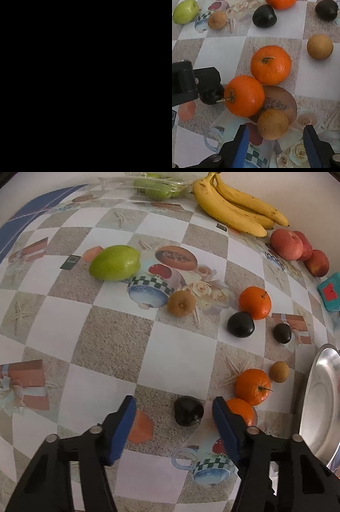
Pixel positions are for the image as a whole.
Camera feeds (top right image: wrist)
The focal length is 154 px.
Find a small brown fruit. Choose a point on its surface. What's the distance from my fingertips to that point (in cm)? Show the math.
Where the fingertips would meet: pixel (276, 132), depth: about 12.9 cm
Small brown fruit: pixel (272, 123), depth: about 12.2 cm
Ahead = object depth - fingertip depth = 12.2 - 12.9 = -0.7 cm
Right of the fingertips: about -0.3 cm
Down from the fingertips: about -0.9 cm
Straight-line distance = sqrt(ahead^2 + right^2 + down^2) = sqrt((-0.7)^2 + (-0.3)^2 + (-0.9)^2) = 1.2 cm
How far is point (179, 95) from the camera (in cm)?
6.4
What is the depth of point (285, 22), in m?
0.170
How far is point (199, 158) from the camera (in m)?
0.147
